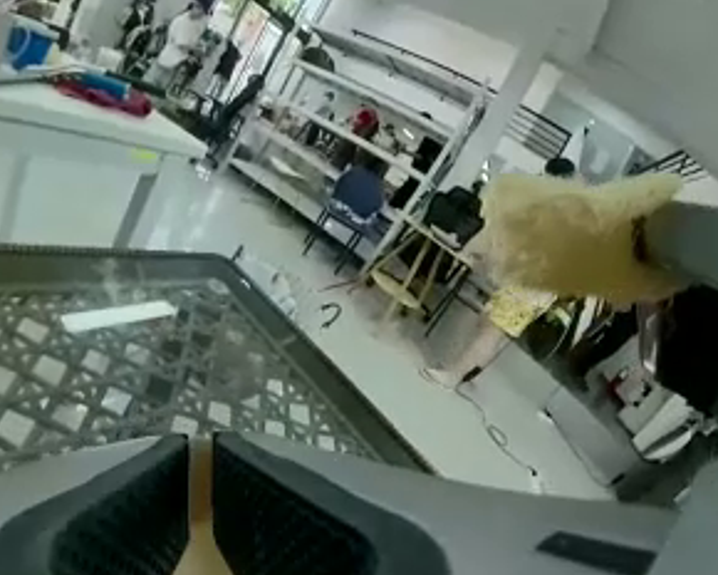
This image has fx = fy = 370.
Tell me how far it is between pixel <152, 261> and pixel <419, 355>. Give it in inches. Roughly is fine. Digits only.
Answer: 100
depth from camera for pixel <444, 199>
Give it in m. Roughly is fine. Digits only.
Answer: 3.44
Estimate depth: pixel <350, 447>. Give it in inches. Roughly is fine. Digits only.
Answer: 16
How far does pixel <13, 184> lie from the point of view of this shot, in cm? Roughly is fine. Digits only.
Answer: 84
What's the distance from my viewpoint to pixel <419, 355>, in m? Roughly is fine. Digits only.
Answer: 2.81
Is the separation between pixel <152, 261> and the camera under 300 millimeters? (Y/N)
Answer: N
